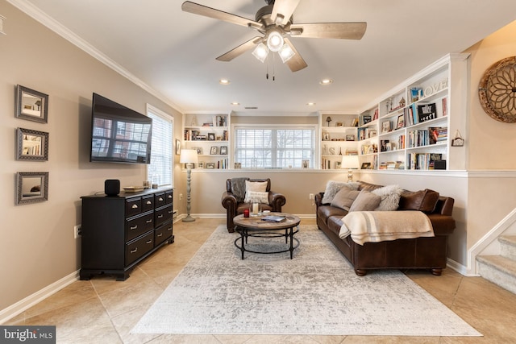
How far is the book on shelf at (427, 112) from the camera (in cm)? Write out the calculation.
Edge pixels: (417, 113), (436, 111)
Real size ≈ 26.0 cm
Size in the image = √((436 − 417)² + (113 − 111)²) = 19 px
Focal length ≈ 230 px
Distance = focal length × real size ÷ size in the image = 230 × 26.0 ÷ 19 = 314.7 cm
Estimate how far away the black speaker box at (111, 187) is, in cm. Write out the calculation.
Edge pixels: (112, 179), (112, 196)
Real size ≈ 18.7 cm
Size in the image = 196 − 179 = 17 px
Distance = focal length × real size ÷ size in the image = 230 × 18.7 ÷ 17 = 253.0 cm
